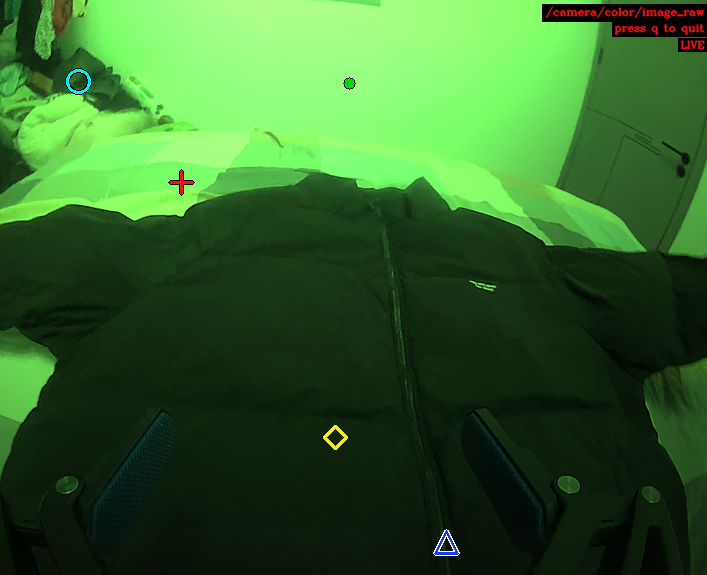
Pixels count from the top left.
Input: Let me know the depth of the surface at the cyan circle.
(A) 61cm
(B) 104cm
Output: (B) 104cm
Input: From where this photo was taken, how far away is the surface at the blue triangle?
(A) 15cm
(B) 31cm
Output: (A) 15cm
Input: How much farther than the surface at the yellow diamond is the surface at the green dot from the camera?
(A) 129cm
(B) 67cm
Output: (A) 129cm
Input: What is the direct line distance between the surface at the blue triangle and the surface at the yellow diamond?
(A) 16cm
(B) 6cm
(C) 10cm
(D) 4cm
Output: (C) 10cm
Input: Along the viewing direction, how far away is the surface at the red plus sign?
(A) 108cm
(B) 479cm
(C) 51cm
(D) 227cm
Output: (C) 51cm
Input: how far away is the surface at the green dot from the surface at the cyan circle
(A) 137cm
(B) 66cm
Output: (A) 137cm
